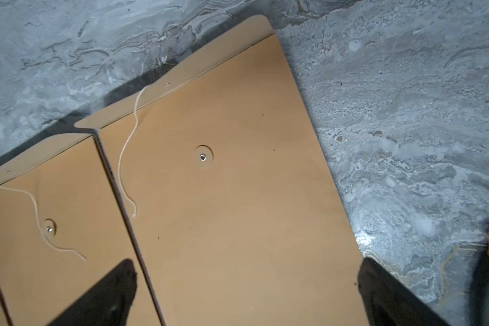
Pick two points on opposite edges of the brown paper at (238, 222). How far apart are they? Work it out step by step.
True span ≈ 23.8 cm
Edges: (144, 258), (334, 186)
Span in pixels = √((334 − 144)² + (258 − 186)²) = 203 px
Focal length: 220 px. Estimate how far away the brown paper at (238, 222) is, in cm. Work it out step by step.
Distance = focal length × true span / span in pixels = 220 × 23.8 / 203 = 25.8 cm
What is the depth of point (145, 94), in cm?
25.5
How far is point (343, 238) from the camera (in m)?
0.226
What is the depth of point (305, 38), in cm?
22.7
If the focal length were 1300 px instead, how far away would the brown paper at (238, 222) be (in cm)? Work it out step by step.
Distance = focal length × true span / span in pixels = 1300 × 23.8 / 203 = 152.4 cm
